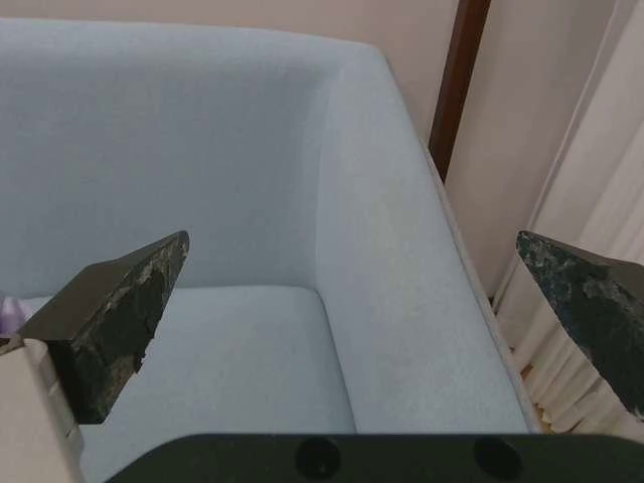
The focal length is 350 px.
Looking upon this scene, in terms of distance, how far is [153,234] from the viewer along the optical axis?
521mm

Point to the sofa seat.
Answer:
(243,352)
